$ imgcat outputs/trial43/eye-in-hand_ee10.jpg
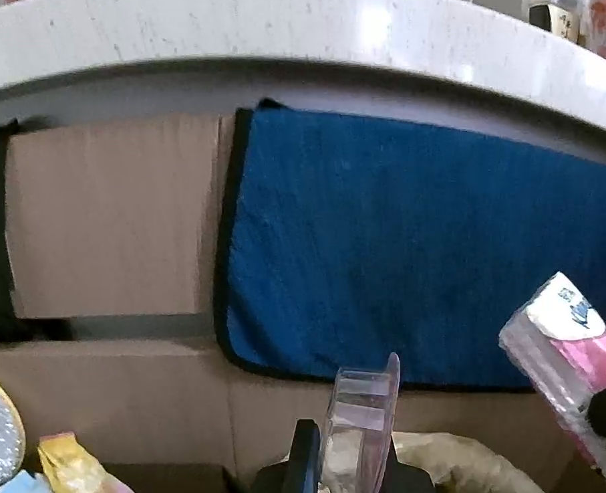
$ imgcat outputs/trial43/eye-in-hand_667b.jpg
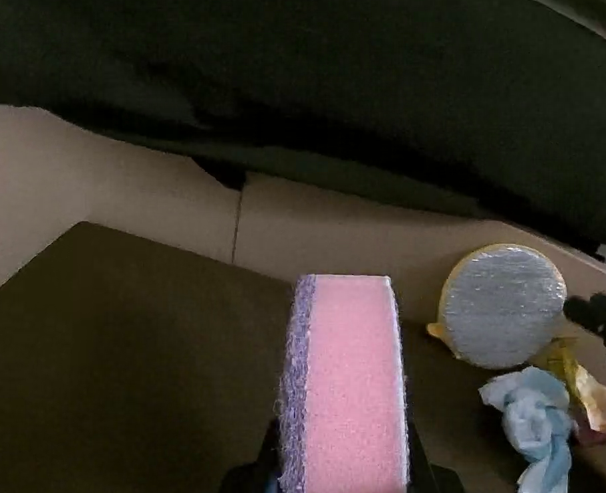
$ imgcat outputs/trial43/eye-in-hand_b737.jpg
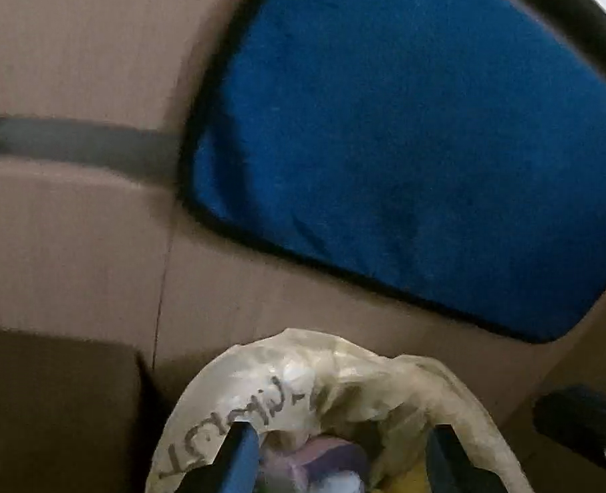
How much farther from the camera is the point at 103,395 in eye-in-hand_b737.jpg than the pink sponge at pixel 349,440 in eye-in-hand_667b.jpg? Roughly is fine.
13 cm
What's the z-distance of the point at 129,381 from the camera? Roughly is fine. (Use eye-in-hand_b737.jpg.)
23 cm
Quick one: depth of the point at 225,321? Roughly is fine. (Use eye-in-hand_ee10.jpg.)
26 cm
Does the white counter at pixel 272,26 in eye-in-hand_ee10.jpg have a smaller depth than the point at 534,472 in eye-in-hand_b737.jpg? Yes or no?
yes
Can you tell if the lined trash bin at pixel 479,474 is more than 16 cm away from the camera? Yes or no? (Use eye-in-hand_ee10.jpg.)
yes
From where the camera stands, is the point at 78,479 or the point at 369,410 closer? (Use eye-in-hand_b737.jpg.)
the point at 78,479
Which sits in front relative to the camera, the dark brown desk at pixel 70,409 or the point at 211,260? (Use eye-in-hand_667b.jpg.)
the dark brown desk at pixel 70,409
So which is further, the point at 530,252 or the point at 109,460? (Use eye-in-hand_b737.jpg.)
the point at 530,252
